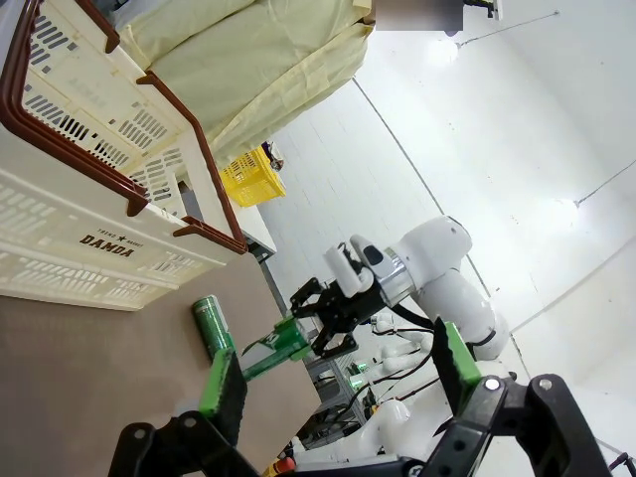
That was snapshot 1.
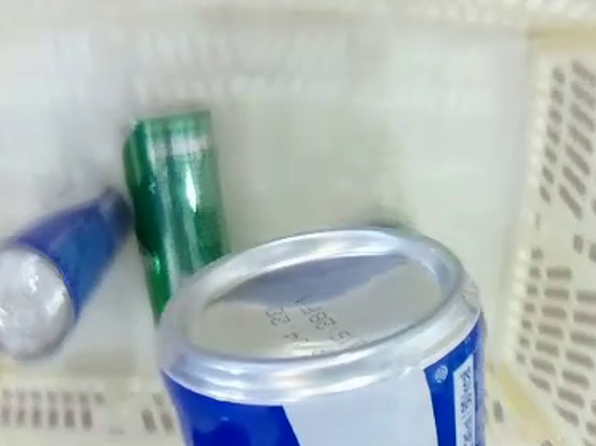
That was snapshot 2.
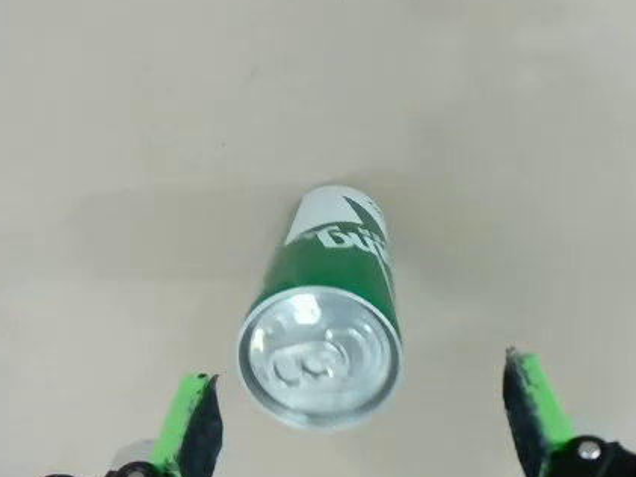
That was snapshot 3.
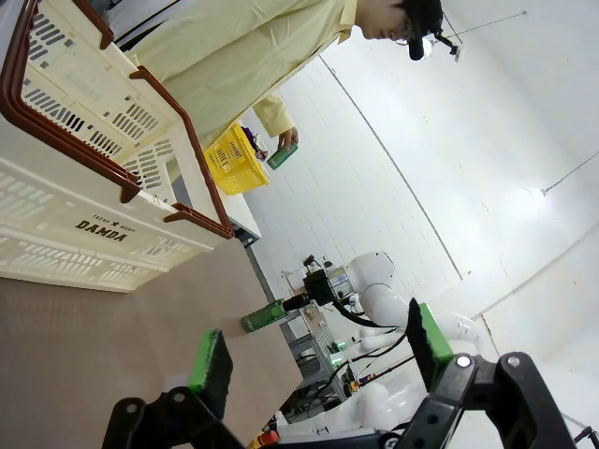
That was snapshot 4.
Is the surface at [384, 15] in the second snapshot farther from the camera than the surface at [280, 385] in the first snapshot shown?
No
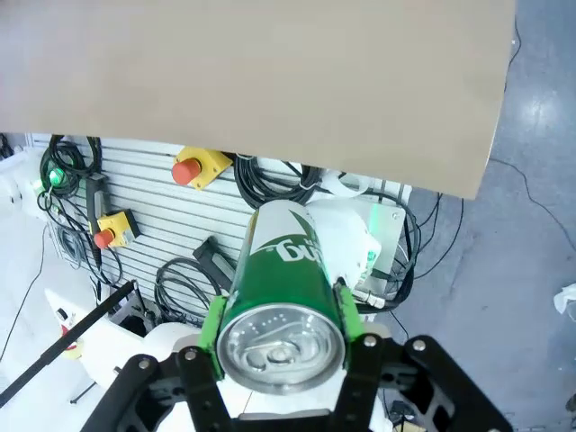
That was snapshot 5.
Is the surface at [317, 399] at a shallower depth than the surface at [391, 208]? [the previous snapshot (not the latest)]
Yes
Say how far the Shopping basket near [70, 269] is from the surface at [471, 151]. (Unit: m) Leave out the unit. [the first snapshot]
4.79
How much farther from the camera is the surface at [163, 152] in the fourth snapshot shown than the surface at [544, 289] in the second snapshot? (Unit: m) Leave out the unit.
0.21
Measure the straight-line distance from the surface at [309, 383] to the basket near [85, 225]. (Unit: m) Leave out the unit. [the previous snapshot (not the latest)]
2.68
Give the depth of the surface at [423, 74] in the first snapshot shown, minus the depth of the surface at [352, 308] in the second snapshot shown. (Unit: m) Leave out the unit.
4.46
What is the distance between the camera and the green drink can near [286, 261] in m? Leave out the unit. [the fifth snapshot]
0.15
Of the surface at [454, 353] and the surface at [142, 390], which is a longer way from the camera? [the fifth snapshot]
surface at [454, 353]
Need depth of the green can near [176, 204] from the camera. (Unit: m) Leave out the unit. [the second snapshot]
0.30
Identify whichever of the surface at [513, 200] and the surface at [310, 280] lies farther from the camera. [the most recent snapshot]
surface at [513, 200]
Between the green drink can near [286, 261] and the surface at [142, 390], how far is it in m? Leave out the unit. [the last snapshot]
0.09
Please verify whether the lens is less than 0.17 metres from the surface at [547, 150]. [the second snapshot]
No
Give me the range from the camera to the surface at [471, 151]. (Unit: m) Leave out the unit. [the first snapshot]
4.34
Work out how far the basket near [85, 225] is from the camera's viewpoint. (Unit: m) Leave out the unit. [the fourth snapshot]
0.28
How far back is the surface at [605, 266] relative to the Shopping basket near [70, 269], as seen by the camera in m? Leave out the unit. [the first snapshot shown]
3.42
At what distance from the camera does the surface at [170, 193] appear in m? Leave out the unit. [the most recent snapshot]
0.64
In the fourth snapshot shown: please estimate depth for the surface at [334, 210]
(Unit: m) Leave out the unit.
4.71
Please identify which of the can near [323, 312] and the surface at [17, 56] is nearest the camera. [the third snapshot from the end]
can near [323, 312]
